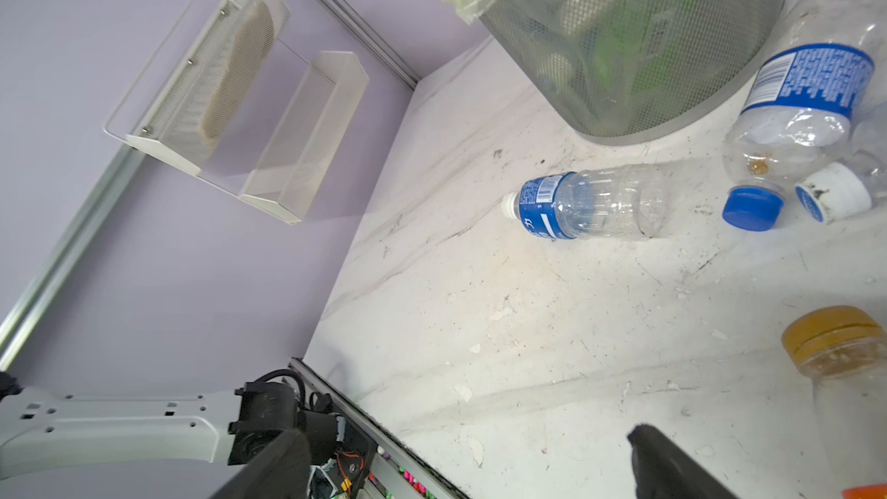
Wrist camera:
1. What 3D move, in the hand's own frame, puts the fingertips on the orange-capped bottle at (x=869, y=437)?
Right 21.6 cm / down 7.7 cm / forward 5.5 cm
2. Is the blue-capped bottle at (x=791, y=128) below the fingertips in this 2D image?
No
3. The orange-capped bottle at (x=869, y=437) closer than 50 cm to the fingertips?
Yes
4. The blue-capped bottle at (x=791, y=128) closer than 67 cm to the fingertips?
Yes
